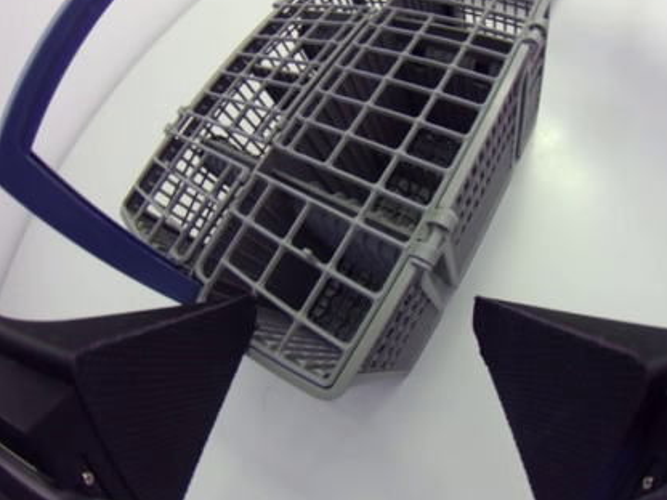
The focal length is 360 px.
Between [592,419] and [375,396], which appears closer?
[592,419]

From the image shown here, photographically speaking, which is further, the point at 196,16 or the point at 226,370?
the point at 196,16

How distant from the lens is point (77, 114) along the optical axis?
0.489 meters

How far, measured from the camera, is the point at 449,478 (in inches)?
6.91

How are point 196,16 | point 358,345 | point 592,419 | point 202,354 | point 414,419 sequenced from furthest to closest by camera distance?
point 196,16, point 414,419, point 358,345, point 202,354, point 592,419

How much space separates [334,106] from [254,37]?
0.072m

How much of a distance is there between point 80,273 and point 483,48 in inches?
17.95

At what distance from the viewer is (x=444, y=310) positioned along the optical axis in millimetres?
209

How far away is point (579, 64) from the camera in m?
0.219

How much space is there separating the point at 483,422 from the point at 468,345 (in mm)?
48

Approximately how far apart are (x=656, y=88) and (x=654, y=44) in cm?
6.7

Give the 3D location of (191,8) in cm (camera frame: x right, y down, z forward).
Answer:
(-26.7, -41.7, 50.8)

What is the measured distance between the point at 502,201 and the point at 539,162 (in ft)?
0.133

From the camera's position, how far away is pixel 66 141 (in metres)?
0.498

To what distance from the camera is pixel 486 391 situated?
7.29 inches

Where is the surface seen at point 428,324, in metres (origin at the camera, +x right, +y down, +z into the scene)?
(0.049, 0.040, 0.184)

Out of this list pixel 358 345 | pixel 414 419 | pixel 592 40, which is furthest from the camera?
pixel 592 40

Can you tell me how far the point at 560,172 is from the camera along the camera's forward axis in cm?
20.5

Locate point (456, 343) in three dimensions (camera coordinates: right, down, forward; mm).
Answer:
(71, 57, 201)

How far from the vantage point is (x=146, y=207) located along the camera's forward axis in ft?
0.514

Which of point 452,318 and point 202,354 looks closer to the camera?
point 202,354

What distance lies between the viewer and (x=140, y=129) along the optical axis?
41.1 cm

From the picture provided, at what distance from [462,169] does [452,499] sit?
0.187 meters
